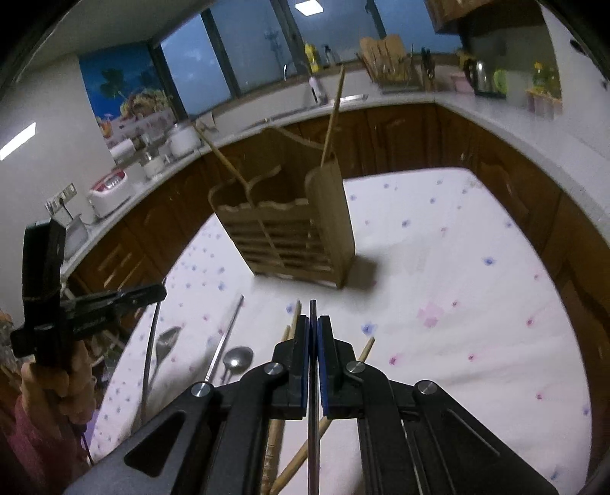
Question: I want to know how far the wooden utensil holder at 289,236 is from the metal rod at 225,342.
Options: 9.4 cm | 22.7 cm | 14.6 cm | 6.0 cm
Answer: 14.6 cm

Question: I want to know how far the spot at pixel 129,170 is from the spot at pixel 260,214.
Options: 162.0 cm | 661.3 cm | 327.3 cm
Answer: 162.0 cm

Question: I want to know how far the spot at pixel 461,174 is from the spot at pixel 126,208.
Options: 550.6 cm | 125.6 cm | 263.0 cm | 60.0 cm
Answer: 125.6 cm

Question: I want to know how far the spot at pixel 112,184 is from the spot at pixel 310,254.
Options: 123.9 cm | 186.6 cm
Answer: 123.9 cm

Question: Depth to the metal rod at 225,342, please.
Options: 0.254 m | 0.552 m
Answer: 0.254 m

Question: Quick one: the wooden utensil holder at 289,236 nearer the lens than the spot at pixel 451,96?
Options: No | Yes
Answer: Yes

